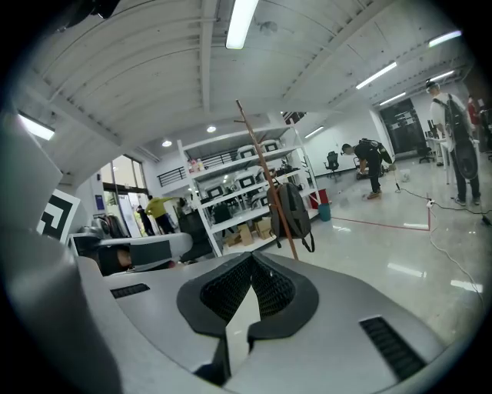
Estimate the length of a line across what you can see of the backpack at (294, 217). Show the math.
Real span ≈ 28.6 cm
Edge pixels: (271, 223), (308, 215)
Apparent span = √((308 − 271)² + (223 − 215)²) = 38 px
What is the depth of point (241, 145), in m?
2.093
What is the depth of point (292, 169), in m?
1.975
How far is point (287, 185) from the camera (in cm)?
79.2
